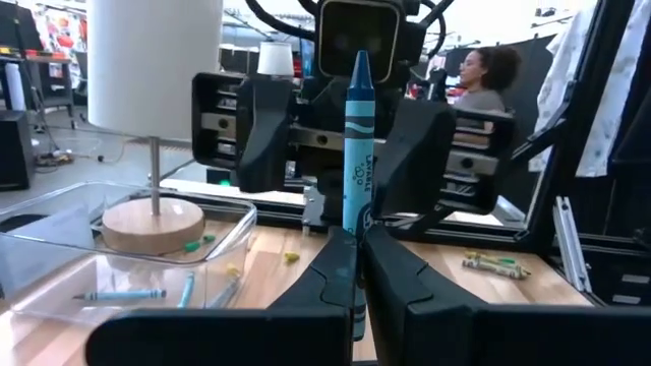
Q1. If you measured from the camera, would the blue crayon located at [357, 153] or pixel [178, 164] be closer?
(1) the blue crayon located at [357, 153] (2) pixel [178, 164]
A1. 1

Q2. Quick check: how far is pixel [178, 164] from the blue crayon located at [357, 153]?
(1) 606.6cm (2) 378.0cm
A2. 2

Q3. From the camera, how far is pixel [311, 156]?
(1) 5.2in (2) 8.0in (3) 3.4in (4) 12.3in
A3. 2

